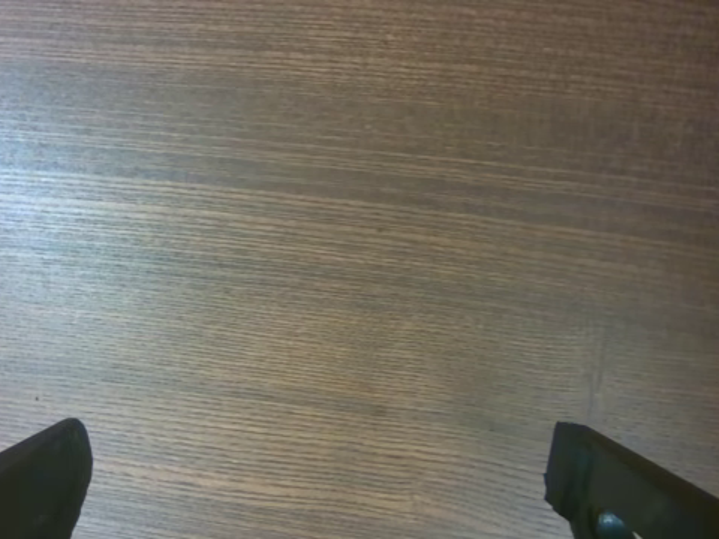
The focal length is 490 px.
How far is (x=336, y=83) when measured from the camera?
0.762ft

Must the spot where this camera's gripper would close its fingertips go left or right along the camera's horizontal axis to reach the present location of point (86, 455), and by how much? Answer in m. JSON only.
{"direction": "left", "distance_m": 0.046}

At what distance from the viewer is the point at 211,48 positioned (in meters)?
0.231

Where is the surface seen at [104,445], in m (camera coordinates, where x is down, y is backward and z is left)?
(0.087, -0.231, 0.126)

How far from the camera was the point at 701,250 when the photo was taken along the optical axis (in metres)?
0.236

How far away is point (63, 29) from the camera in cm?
23.0

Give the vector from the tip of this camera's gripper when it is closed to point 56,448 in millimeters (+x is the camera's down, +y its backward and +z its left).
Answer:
(-4, 15, 45)

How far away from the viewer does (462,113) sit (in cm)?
23.3

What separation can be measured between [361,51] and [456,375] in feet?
0.528

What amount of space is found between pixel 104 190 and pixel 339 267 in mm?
122

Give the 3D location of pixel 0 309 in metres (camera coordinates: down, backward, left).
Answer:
(0.020, -0.230, 0.180)

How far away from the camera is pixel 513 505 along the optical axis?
23.4 centimetres

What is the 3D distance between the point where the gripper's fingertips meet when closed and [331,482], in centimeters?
15.4

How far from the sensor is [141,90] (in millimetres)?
231

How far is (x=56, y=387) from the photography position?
230 millimetres

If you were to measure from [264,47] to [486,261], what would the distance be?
0.486ft

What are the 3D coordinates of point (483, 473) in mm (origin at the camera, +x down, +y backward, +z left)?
(97, -234, -58)

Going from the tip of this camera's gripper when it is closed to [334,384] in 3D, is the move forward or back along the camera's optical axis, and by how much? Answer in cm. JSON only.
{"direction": "forward", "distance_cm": 13.8}

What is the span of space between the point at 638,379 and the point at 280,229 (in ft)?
0.599

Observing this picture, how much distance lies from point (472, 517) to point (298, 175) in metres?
0.183

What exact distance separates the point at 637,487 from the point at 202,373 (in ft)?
0.648

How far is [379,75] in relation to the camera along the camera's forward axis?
233 millimetres
